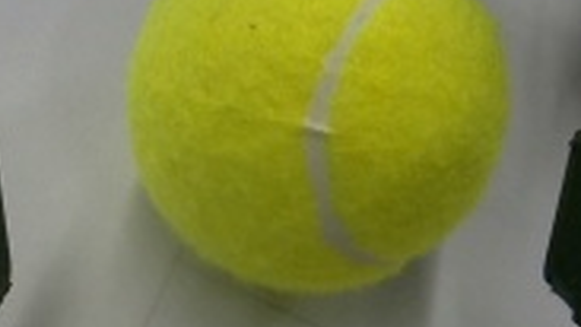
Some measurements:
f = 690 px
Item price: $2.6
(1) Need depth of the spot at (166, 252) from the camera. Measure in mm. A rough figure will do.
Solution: 139
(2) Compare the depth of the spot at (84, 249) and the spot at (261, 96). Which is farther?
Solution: spot at (84, 249)
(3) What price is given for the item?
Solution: The item's price is given as $2.6.
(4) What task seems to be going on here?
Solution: The gripper seems to be lining up to grasp a tennis ball.
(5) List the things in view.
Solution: tennis ball, two dark gripper fingertips, light grey surface
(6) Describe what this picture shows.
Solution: A fuzzy yellow tennis ball with a pale curved seam rests on a light grey surface, with dark gripper fingertips at the left and right edges.
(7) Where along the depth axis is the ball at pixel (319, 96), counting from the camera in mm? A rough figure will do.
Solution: 97
